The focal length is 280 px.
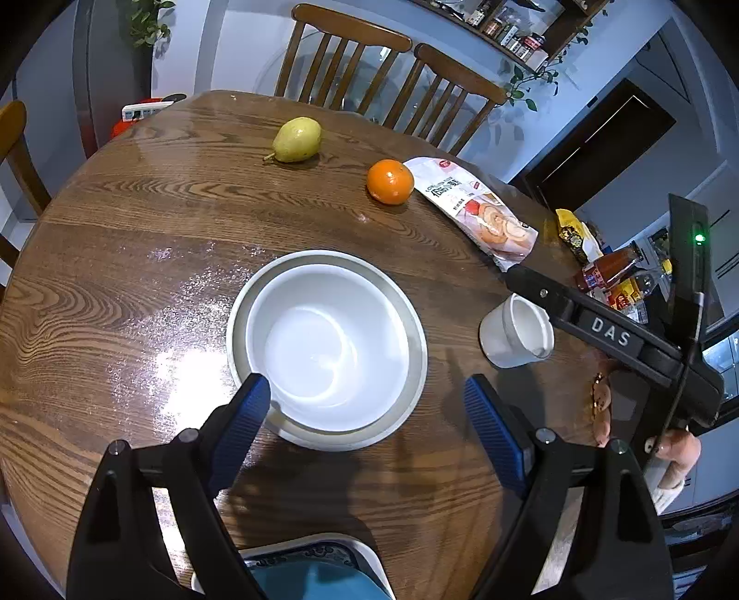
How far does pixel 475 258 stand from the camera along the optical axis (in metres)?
0.38

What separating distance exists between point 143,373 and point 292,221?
204 mm

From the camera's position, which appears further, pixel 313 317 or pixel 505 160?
pixel 505 160

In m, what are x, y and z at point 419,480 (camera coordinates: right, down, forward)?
(0.044, 0.160, 0.215)

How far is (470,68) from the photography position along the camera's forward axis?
2.822ft

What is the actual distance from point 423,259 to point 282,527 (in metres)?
0.31

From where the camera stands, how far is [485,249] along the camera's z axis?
0.38 m

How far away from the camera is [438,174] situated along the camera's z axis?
1.350ft

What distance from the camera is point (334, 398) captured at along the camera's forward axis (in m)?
0.21

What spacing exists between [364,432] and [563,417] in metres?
0.35

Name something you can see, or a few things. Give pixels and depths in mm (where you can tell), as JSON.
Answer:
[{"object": "blue-patterned dish", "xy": [314, 568]}, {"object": "small white cup", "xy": [517, 333]}, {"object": "round wooden table", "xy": [139, 240], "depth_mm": 197}]

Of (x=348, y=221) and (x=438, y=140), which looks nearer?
(x=348, y=221)

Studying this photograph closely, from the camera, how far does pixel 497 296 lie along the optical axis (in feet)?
1.20

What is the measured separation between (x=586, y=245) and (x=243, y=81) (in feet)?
4.71

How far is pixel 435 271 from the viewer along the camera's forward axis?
332 mm

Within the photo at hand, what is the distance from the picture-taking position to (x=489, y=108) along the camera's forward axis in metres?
0.89

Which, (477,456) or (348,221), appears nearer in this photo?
(477,456)

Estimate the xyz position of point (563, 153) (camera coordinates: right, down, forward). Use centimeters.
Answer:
(232.2, -178.7, 247.7)
